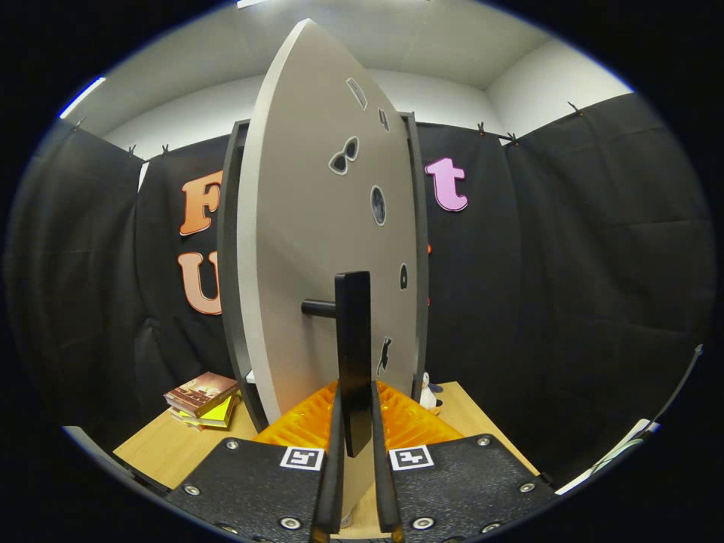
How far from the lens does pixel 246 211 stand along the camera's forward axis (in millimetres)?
107

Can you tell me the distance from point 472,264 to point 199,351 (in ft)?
3.64

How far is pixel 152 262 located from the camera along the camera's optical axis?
2.466ft

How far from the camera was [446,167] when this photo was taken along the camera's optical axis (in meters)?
0.86

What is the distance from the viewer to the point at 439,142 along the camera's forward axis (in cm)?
86.4

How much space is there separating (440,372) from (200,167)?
1367 millimetres

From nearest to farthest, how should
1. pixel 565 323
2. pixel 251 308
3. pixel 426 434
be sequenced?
pixel 426 434 → pixel 251 308 → pixel 565 323

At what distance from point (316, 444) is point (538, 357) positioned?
108.8 centimetres

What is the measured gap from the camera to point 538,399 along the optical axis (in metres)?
0.74

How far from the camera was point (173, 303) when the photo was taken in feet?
2.46

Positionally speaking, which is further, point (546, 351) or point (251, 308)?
point (546, 351)

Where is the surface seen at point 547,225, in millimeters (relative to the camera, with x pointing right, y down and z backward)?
(734, -220, -760)

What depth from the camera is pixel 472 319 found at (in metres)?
0.87

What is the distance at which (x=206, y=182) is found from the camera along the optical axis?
76.2 centimetres

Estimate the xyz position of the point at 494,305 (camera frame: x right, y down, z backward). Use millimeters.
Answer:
(518, 146, -862)

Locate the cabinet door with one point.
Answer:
(316,226)

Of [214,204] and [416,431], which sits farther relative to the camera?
[214,204]

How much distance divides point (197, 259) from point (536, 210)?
4.309 ft
